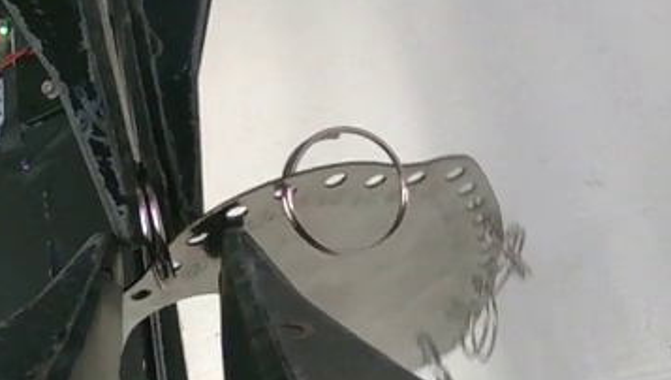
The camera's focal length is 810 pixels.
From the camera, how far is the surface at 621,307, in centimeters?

38.1 cm

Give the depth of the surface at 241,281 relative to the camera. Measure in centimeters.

11.9 cm

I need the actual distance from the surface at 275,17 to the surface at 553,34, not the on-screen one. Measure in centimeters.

16.1 cm

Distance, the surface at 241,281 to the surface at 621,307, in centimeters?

29.6 cm

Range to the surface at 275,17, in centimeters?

49.5 cm

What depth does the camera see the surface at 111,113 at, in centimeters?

12.6 cm

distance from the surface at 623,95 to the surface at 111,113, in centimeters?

32.8 cm

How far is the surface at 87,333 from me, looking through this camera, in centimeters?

9.5 cm

